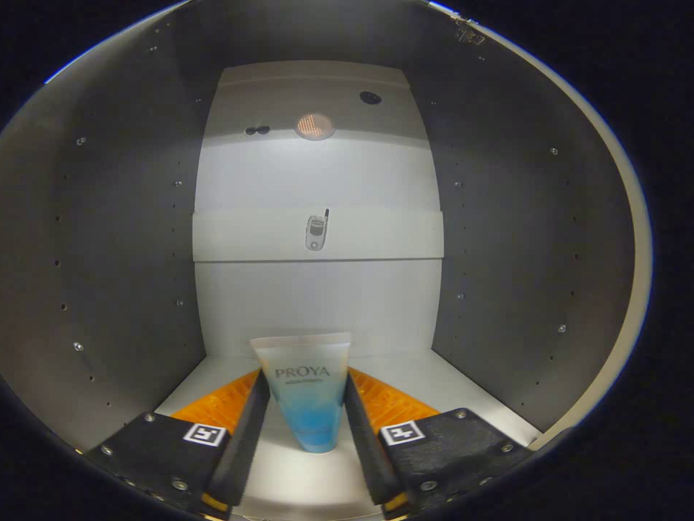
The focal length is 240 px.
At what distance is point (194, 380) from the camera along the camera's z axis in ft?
0.66

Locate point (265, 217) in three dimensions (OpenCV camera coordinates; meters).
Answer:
(-0.100, -0.063, 0.280)

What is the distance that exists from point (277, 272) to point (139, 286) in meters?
0.17

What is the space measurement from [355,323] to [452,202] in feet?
0.74

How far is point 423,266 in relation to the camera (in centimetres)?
31.6

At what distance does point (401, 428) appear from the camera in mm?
65

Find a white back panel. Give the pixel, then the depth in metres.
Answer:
(319,304), 0.292 metres

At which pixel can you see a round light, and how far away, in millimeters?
(314, 125), 293 millimeters

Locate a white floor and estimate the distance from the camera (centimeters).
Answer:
(463,391), 20.6 centimeters

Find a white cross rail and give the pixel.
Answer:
(246, 235)

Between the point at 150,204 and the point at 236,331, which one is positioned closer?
the point at 150,204

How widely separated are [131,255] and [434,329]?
0.39 metres

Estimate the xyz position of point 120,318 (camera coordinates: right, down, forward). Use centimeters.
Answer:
(-17.8, 5.2, 11.8)

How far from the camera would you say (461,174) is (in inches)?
10.27

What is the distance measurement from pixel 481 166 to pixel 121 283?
0.38 meters

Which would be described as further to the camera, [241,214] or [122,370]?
[241,214]

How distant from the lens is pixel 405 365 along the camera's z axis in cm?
28.1

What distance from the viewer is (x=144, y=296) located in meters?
0.16

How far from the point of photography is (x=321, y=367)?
11.1 cm

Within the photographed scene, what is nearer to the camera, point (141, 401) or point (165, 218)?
point (141, 401)

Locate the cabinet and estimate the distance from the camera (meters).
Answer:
[130, 253], 0.139 meters

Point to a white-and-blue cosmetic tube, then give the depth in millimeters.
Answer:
(307,397), 109 millimeters

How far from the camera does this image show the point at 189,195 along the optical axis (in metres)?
0.24
